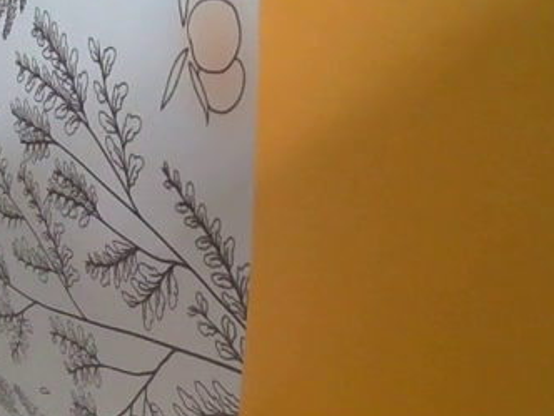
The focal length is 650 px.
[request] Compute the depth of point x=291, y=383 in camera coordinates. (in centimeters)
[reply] 7.8 centimetres
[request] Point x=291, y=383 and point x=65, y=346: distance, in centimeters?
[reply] 6.3 centimetres
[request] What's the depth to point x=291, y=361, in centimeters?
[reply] 7.7 centimetres
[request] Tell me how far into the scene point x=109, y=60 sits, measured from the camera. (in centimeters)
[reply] 9.4 centimetres
